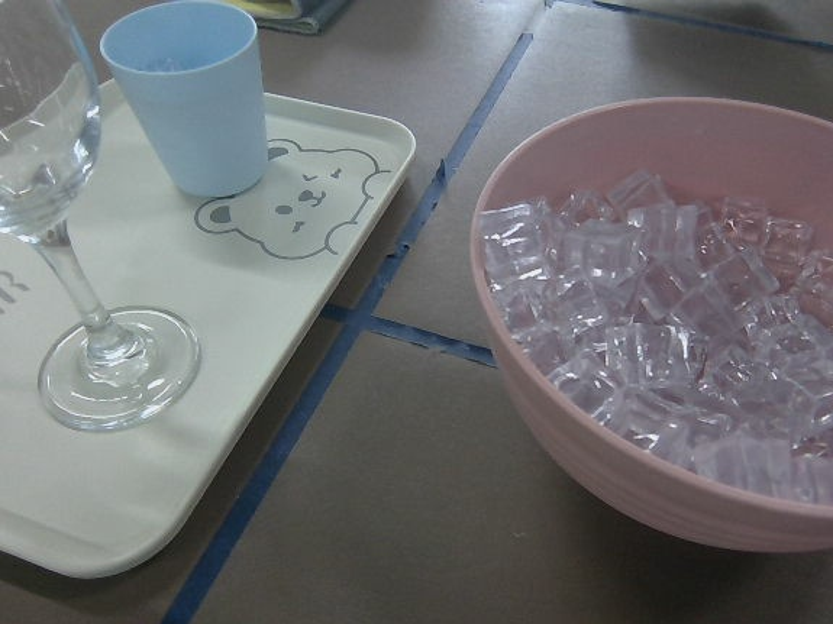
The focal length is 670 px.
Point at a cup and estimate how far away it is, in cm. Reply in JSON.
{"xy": [181, 57], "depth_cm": 37.3}
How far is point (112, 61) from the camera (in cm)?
32.8
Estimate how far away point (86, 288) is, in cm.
27.4
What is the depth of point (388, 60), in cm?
50.0
